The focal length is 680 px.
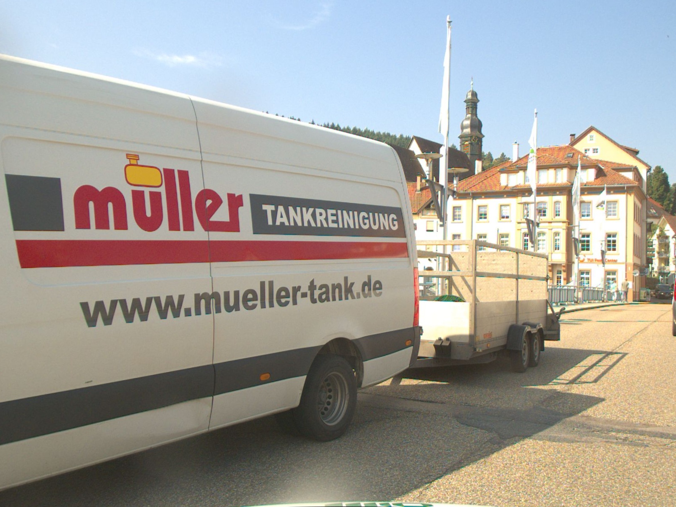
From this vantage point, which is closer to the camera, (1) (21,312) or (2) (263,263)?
(1) (21,312)

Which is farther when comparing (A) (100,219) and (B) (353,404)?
(B) (353,404)

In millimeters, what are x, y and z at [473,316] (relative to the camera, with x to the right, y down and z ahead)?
(1703, 756, 8548)

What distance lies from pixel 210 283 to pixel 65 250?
1064 millimetres

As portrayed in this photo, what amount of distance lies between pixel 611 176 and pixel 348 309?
66902 millimetres

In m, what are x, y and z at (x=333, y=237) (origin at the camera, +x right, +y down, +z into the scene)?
(-0.03, -0.13, 5.74)

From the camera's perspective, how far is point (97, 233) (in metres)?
3.98

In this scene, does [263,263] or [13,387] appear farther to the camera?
[263,263]

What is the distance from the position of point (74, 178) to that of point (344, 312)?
2.61 m

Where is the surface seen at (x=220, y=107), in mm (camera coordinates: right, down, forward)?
(-856, -1016, 4974)

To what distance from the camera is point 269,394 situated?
506 cm

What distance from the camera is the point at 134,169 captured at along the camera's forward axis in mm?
4208

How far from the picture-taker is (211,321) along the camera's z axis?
462 centimetres

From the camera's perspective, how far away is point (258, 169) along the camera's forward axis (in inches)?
201

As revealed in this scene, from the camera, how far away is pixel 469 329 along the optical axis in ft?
28.0

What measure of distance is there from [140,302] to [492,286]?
9466mm

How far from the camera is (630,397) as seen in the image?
26.0ft

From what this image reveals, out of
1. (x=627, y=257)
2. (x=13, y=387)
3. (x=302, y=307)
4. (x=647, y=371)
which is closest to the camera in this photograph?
(x=13, y=387)

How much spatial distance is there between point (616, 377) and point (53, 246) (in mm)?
8025

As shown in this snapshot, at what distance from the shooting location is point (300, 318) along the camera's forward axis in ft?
17.5

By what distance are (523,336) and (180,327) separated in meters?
6.58

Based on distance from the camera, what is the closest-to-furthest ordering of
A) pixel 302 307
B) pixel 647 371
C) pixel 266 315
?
pixel 266 315 < pixel 302 307 < pixel 647 371

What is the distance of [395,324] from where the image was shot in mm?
6461
